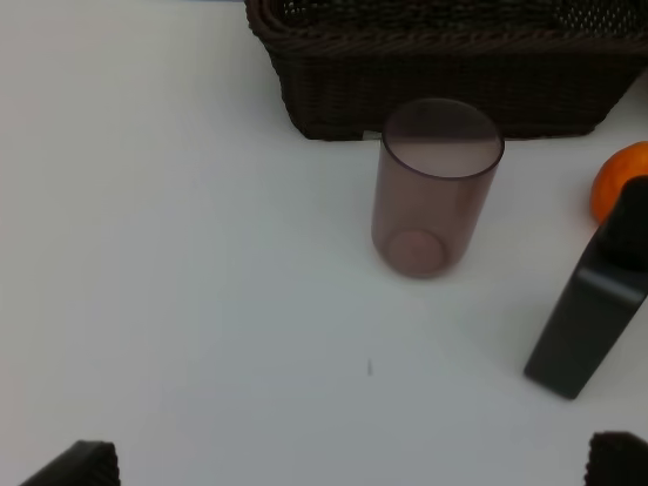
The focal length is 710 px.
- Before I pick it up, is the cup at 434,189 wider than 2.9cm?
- Yep.
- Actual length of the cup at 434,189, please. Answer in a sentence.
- I'd say 11.2cm.
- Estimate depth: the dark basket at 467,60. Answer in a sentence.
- The depth is 45.4cm.
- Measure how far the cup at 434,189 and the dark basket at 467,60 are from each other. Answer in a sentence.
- That's roughly 11.7cm.
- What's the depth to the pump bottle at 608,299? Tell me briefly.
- 33.9cm.
